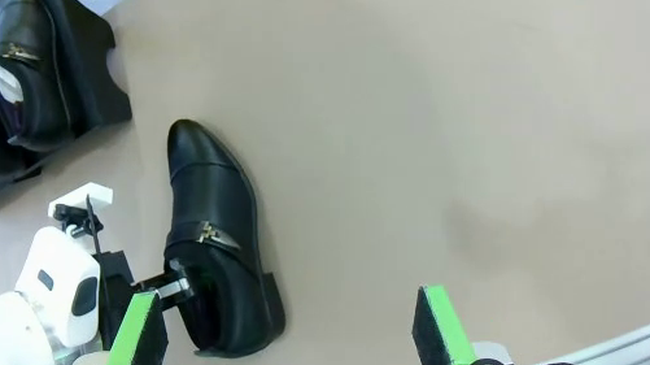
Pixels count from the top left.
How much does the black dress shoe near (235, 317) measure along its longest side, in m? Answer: 0.266m
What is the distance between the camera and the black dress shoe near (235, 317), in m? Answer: 0.447m
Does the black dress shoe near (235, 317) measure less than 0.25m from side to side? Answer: yes
